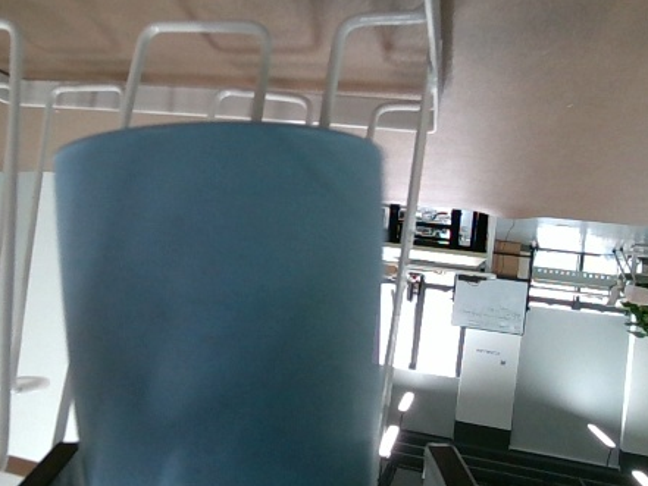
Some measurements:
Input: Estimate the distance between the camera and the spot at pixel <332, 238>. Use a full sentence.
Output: From where the picture was taken, the spot at pixel <332, 238> is about 119 millimeters away.
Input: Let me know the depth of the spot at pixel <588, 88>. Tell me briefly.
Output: The depth of the spot at pixel <588, 88> is 216 millimeters.
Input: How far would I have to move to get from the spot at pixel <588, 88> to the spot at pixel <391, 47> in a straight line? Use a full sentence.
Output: From the spot at pixel <588, 88> to the spot at pixel <391, 47> it is 79 millimeters.
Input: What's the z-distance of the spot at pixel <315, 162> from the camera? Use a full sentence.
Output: The distance between the lens and the spot at pixel <315, 162> is 116 millimeters.
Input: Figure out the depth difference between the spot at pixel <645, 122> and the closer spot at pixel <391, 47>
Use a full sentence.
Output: The front-to-back separation from the spot at pixel <391, 47> back to the spot at pixel <645, 122> is 56 millimeters.
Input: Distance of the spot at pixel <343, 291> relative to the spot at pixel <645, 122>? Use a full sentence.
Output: A string stretched from the spot at pixel <645, 122> to the spot at pixel <343, 291> would measure 198 millimeters.
